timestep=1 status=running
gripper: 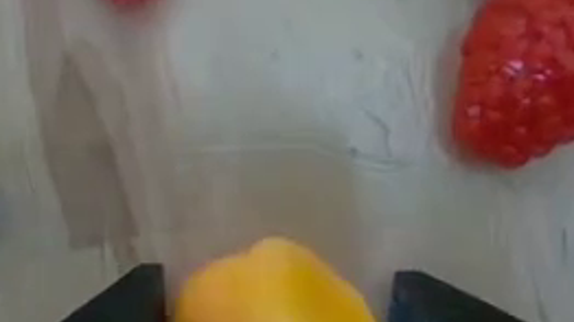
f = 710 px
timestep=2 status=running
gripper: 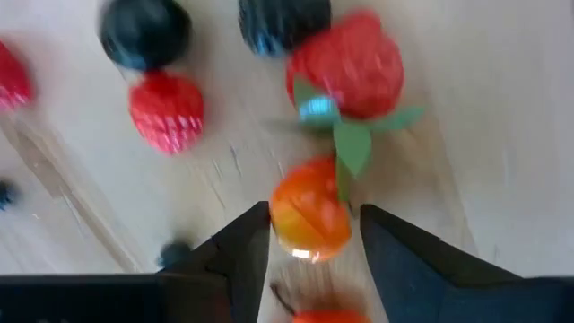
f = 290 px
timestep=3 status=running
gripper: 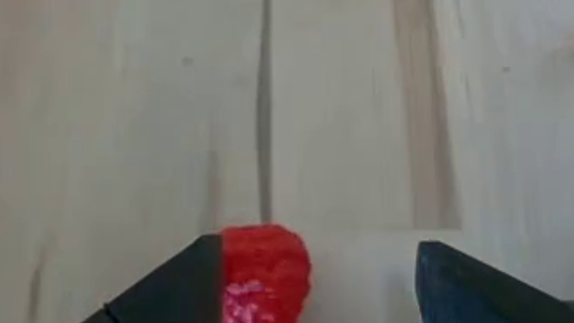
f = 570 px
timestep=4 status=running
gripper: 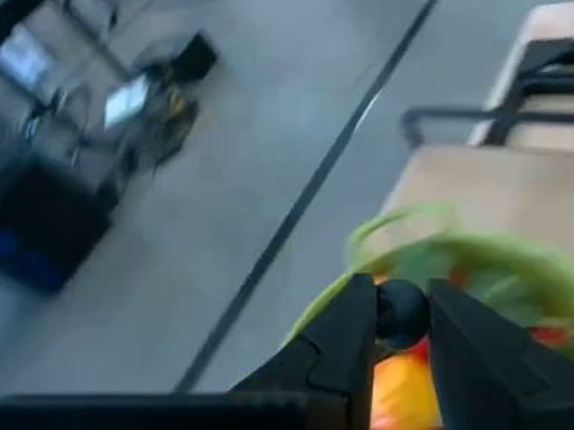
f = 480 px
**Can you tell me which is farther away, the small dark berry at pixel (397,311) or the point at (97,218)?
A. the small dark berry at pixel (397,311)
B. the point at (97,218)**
B

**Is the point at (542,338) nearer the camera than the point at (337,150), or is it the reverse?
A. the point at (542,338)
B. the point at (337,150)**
A

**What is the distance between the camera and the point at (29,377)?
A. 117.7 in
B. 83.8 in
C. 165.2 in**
B

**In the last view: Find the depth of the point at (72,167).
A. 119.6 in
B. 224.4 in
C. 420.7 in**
A

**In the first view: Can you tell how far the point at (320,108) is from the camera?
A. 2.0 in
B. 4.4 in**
B

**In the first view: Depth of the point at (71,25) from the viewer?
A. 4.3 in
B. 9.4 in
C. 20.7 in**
A

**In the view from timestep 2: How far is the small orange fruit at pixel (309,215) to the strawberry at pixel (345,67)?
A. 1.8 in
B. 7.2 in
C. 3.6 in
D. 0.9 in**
A

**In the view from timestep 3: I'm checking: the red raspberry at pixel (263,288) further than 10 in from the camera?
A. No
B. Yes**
A

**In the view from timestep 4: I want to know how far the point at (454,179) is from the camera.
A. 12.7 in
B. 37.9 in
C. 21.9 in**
A

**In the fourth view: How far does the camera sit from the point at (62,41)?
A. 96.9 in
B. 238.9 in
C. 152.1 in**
C

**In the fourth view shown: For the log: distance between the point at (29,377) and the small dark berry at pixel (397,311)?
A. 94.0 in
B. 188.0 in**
A

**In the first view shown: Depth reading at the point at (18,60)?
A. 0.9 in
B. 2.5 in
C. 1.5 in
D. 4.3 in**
D

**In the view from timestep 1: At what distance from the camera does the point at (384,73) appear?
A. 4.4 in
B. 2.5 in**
A

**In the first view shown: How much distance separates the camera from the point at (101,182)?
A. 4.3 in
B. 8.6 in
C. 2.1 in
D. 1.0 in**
A

